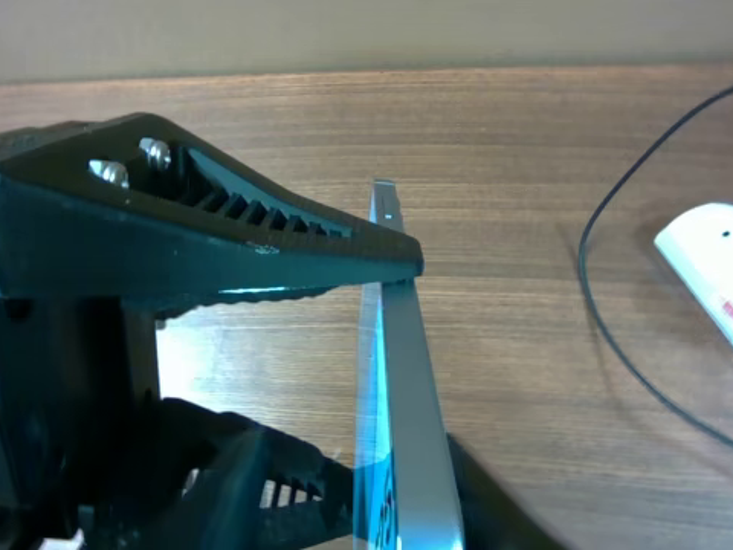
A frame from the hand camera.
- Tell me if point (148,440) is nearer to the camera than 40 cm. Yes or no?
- yes
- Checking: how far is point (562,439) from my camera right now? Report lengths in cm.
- Looks like 35.7 cm.
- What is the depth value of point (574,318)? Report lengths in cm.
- Point (574,318) sits about 39.4 cm away.
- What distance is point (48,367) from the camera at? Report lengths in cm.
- It's about 10.3 cm away.
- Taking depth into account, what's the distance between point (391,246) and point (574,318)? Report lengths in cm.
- It's about 32.7 cm.
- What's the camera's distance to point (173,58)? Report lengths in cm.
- It's roughly 52.0 cm from the lens.
